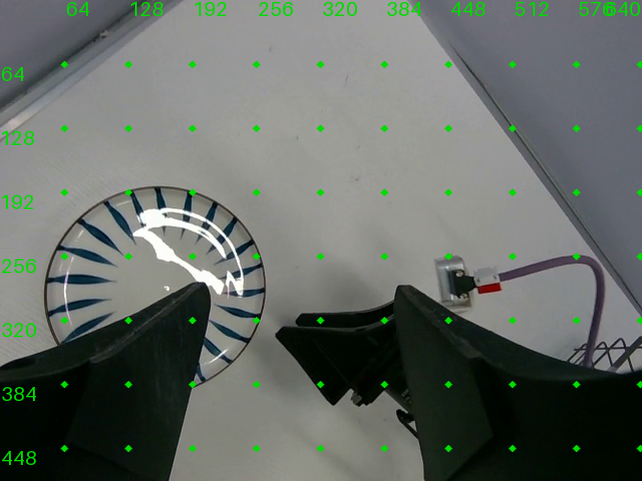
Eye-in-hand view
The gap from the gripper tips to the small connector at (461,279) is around 21.9 centimeters.
